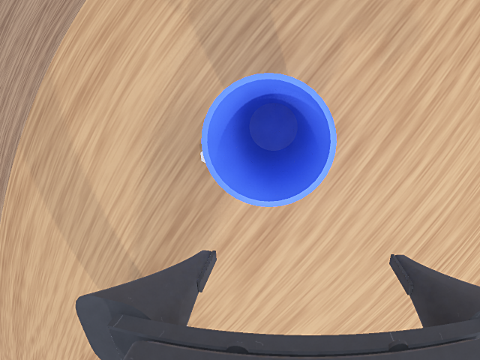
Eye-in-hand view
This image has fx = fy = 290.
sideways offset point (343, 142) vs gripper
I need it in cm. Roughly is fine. right 4cm
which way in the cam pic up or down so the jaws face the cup up
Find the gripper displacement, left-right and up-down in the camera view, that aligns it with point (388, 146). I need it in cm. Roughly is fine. right 8cm; up 3cm
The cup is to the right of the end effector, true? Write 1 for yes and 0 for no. 0
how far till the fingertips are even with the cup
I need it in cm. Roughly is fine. approximately 14cm
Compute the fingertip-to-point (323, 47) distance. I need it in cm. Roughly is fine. approximately 19cm
